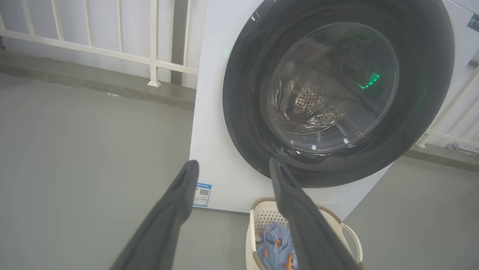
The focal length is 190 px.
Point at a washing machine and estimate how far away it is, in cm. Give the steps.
Pixel: (328, 72)
Opposite edges: (194, 109), (439, 109)
Size in pixels = 439 - 194 = 245 px
Real size: about 53.6 cm
Distance from the camera = focal length * real size / size in pixels = 190 * 53.6 / 245 = 41.6 cm
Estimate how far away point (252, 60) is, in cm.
34.1
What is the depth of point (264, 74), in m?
0.372
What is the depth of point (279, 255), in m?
0.458
